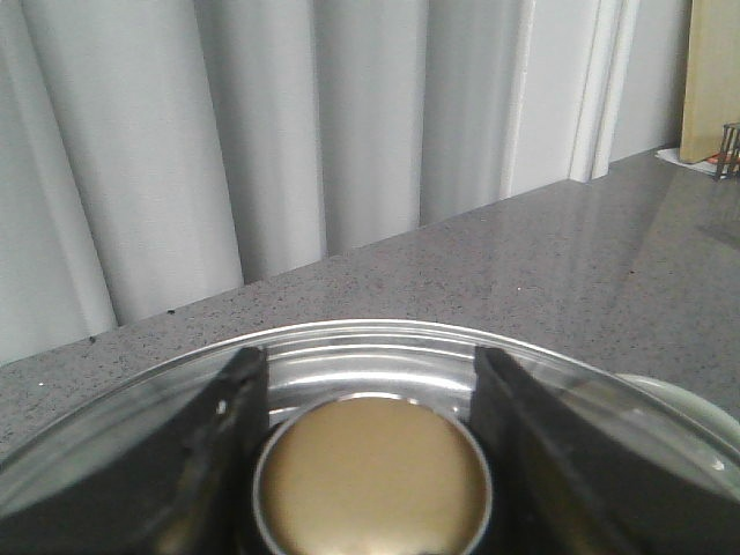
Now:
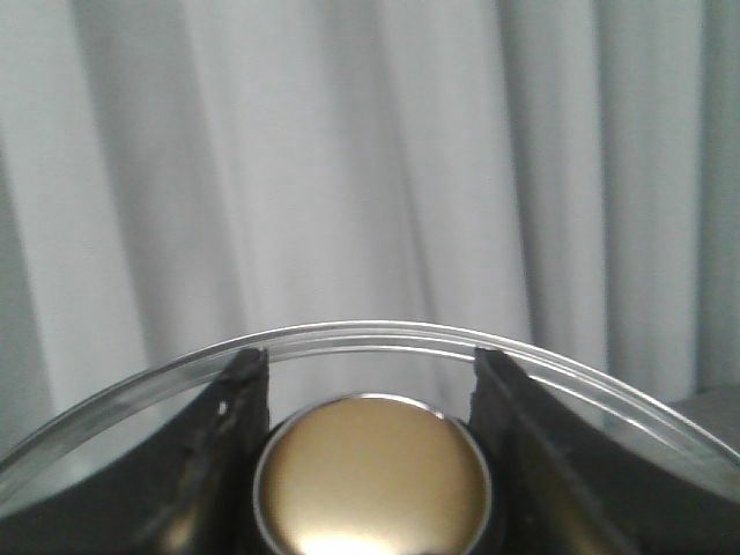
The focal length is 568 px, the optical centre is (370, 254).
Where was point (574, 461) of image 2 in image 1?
on the gripper
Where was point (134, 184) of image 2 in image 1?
out of view
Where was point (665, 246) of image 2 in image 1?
[390, 40]
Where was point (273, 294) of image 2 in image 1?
out of view
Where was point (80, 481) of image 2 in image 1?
on the gripper
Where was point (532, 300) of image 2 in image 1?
[227, 100]
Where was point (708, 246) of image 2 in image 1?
[438, 49]
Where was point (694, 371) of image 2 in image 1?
[421, 196]
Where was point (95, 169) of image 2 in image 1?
out of view
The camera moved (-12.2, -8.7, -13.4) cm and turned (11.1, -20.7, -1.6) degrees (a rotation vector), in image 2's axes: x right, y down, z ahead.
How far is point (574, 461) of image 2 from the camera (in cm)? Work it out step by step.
Match in image 1: it moves with the camera, so can't triangulate
Estimated depth ≈ 7.3 cm
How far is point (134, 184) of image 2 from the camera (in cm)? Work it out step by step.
Match in image 1: out of view, so can't triangulate
Estimated depth ≈ 49.2 cm
